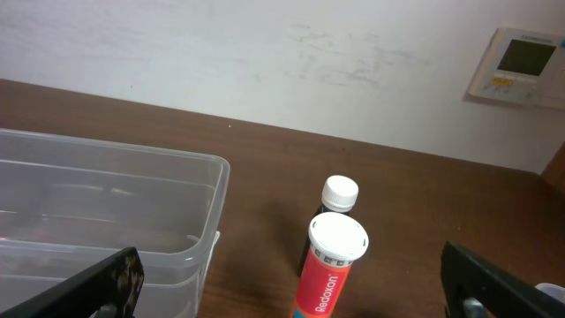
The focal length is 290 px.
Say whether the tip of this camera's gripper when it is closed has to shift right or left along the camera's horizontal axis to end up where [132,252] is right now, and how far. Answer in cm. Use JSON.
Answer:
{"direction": "left", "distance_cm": 4.5}

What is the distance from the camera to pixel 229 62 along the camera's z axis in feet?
1.89

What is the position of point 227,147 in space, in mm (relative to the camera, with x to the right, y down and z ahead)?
(-93, -18, 508)

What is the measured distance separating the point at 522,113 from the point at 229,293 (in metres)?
0.64

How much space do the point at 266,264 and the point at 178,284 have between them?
0.13 m

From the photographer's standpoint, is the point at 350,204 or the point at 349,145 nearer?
the point at 350,204

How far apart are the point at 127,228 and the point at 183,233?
6.0 centimetres

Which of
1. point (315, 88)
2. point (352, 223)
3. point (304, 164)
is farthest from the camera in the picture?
point (315, 88)

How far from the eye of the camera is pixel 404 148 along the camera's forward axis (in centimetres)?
62.6

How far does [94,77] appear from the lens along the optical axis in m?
0.62

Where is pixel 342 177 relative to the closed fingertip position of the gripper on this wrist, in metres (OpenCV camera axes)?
(0.056, -0.017, 0.164)

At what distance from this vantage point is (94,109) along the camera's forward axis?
1.852 feet

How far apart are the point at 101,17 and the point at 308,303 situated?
64.7 centimetres

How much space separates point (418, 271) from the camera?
324 millimetres

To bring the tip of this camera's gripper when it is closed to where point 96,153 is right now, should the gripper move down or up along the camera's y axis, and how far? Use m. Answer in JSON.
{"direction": "up", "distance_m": 0.039}

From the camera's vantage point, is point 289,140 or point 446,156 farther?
point 446,156

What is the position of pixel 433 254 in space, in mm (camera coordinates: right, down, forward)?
(190, 119, 351)

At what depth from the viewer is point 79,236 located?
0.29m

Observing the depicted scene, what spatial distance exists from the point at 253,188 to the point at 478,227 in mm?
334

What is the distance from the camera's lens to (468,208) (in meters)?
0.45

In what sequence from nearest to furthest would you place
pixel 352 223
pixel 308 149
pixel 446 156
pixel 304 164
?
pixel 352 223
pixel 304 164
pixel 308 149
pixel 446 156

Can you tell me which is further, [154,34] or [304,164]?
[154,34]

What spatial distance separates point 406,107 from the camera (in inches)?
22.93

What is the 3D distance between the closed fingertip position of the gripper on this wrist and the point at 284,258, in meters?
0.23

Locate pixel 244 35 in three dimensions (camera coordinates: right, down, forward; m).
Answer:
(-0.069, -0.235, 0.551)

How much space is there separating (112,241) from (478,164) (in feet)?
2.25

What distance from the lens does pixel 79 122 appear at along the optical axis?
507mm
